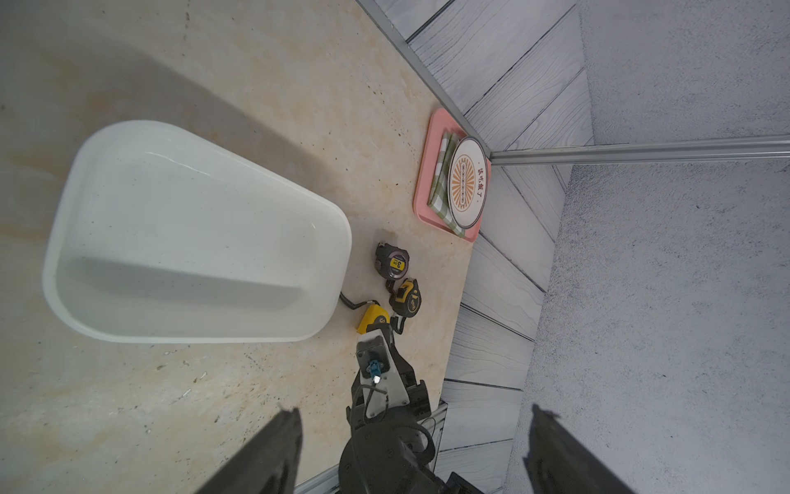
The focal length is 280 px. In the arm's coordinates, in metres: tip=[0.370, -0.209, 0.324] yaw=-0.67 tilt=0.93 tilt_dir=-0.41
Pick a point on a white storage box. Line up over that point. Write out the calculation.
White storage box: pixel (191, 231)
Going straight down, the gripper lands at: (162, 266)
Offset right in the picture ≈ 0.029 m
Offset up in the picture ≈ 0.029 m
Picture right, in the arm's axes = (cos(yaw), sin(yaw)) = (cos(-0.67), sin(-0.67)) = (0.784, -0.621)
Picture up, in the arm's axes = (-sin(yaw), cos(yaw)) = (0.621, 0.784)
Move = offset right · picture right + offset up · picture up = 0.029 · (0.784, -0.621) + 0.029 · (0.621, 0.784) = (0.041, 0.005) m
New position = tip + move = (0.370, -0.209) + (0.041, 0.005) = (0.411, -0.204) m
Distance to move = √(0.041² + 0.005²) = 0.041 m
Lined up before moving (within 0.02 m)? 0.041 ≥ 0.02, so no
